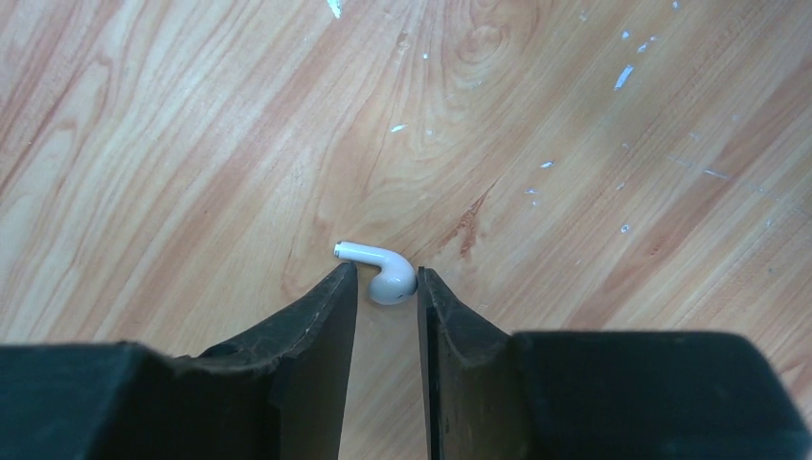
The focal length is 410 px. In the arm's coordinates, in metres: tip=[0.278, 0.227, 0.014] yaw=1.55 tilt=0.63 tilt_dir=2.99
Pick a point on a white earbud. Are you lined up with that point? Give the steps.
White earbud: at (393, 285)
Where the gripper would land if lowered vertically: (385, 277)
Offset right in the image ≈ 0.002 m
Offset up in the image ≈ -0.001 m
Image right, in the arm's axes = (cos(yaw), sin(yaw)) = (cos(1.55), sin(1.55)) = (0.021, 1.000)
Image up, in the arm's axes = (-sin(yaw), cos(yaw)) = (-1.000, 0.021)
Move = offset right * image right + offset up * image up = 0.002 * (0.021, 1.000) + (-0.001) * (-1.000, 0.021) = (0.001, 0.002) m
Goal = tip + move = (0.278, 0.227) + (0.001, 0.002) = (0.279, 0.229) m
Length of the move = sqrt(0.001^2 + 0.002^2) = 0.002 m
Lined up (within 0.02 m)? 0.002 < 0.02, so yes
